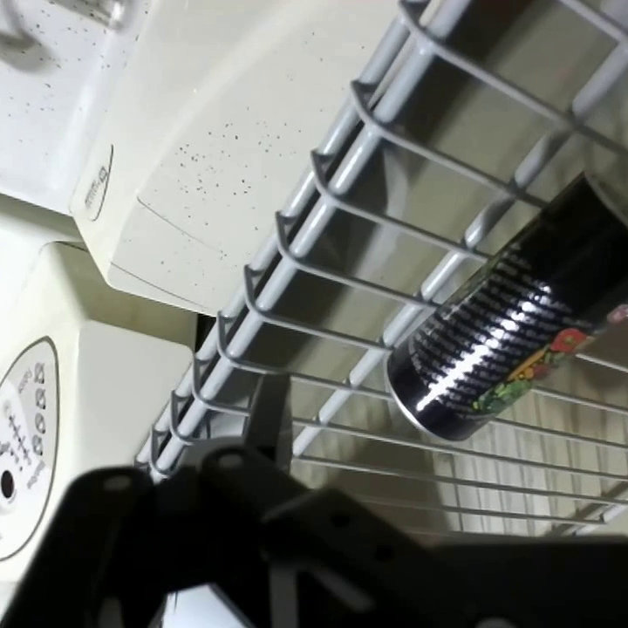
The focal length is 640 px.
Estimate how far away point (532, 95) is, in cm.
17.4
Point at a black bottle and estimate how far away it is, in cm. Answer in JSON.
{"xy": [524, 314], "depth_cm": 18.5}
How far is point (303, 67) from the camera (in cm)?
36.5
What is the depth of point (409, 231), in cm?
19.9
